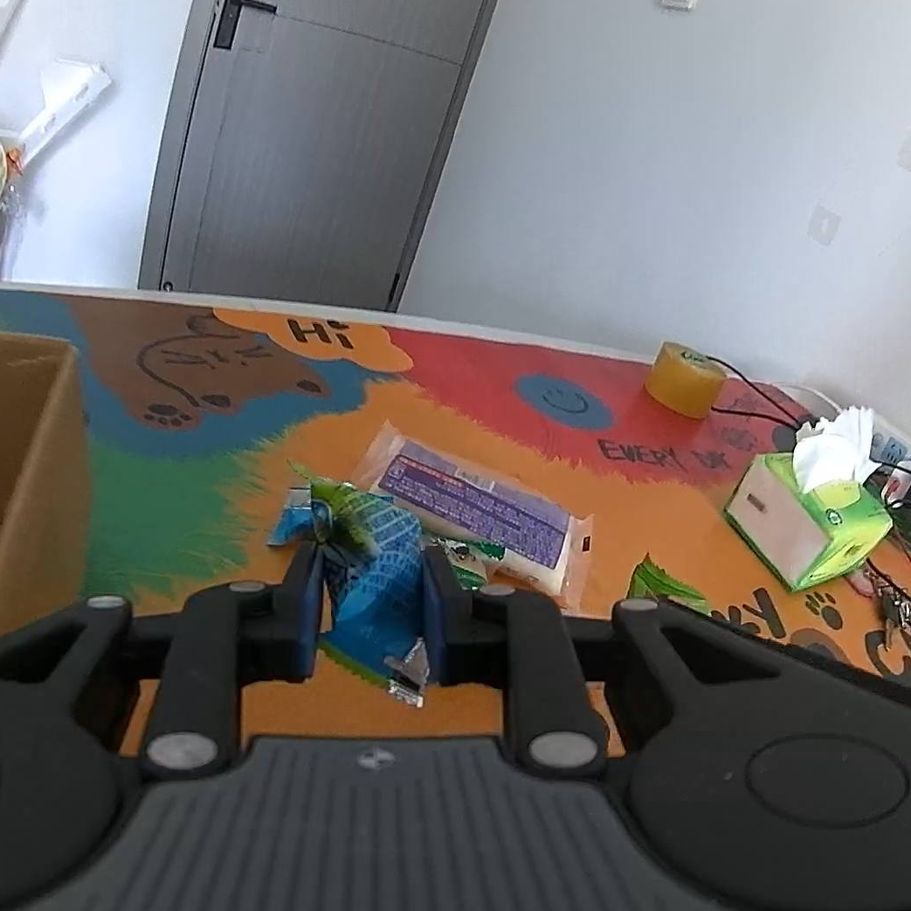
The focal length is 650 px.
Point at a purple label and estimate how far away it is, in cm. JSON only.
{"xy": [499, 514], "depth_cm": 33.4}
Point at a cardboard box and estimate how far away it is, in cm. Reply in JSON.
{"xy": [818, 534], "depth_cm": 36.7}
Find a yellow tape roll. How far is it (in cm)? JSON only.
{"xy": [683, 380], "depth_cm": 60.2}
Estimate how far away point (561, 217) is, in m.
1.43
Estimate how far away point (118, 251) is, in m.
1.79
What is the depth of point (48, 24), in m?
1.35
